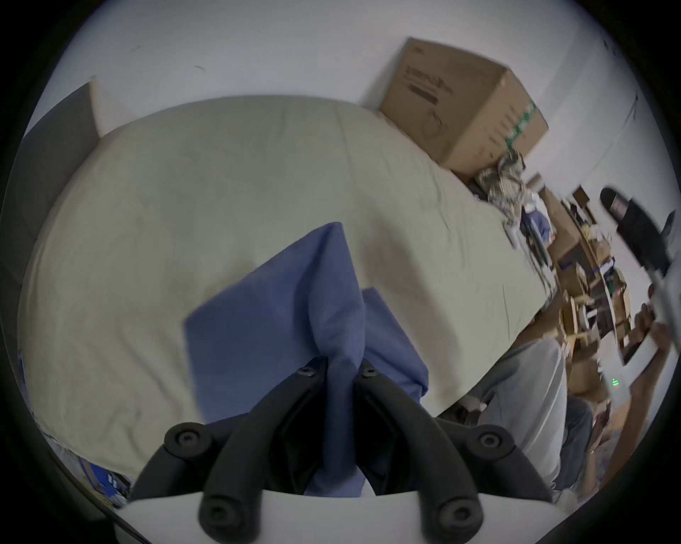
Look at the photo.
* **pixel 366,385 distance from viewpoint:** 78 millimeters
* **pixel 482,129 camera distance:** 469 millimeters
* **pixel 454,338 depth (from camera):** 288 millimeters
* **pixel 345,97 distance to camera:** 779 millimeters
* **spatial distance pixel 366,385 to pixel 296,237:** 253 millimeters
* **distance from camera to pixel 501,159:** 599 millimeters
